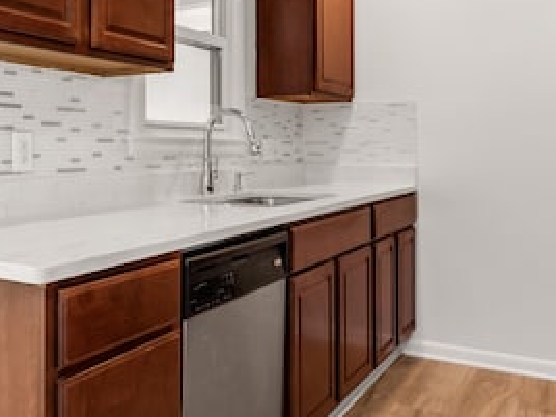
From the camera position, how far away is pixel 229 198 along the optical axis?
297 centimetres

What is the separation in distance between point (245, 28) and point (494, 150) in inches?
55.2

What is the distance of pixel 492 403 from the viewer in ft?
10.7

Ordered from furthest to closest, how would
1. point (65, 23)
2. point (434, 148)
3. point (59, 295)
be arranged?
point (434, 148)
point (65, 23)
point (59, 295)

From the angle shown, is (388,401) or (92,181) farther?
(388,401)

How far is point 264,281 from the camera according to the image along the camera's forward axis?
208cm

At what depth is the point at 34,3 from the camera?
5.15 ft

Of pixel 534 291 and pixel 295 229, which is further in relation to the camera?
pixel 534 291

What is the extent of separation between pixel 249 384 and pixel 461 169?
2.13m

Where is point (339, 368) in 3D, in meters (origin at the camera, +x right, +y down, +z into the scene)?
(0.21, 0.59, 2.72)

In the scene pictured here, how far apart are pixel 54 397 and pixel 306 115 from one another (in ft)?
9.78

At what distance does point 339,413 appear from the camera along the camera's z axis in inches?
116

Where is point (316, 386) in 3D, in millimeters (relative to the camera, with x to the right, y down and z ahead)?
(115, 611, 2498)

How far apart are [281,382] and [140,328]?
85 cm

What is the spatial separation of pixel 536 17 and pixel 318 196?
1446 mm

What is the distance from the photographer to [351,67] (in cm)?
385

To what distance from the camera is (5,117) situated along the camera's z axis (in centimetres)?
193

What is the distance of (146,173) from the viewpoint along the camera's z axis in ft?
8.60

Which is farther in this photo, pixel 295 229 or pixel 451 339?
pixel 451 339

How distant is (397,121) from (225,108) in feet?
3.94

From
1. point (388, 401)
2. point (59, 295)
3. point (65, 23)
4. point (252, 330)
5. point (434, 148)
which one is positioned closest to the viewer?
point (59, 295)

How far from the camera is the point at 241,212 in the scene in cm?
225

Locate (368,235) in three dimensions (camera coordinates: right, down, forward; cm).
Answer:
(36, 11, 305)
